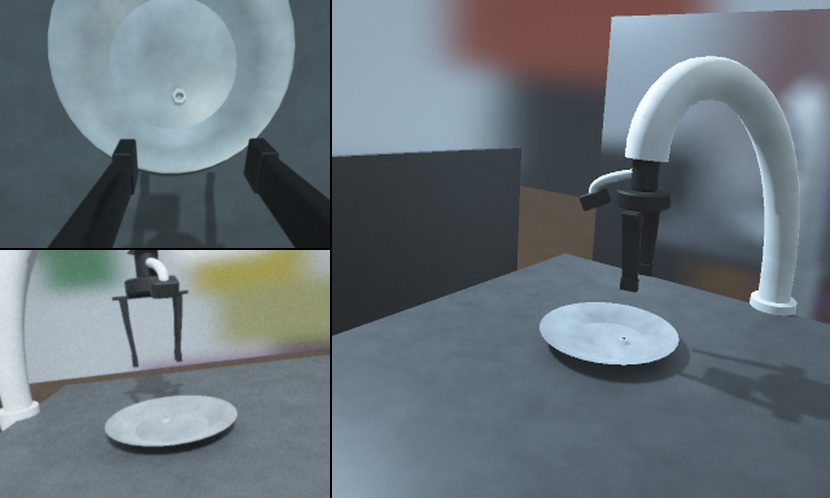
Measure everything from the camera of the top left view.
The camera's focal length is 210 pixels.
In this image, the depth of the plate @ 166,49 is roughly 8.1 inches.
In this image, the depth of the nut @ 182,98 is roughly 8.7 inches.
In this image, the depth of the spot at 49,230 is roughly 12.1 inches.
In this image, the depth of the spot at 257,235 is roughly 12.4 inches.
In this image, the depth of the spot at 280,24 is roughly 7.2 inches.
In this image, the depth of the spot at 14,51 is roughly 8.3 inches.
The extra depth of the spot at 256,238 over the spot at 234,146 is 3.4 inches.
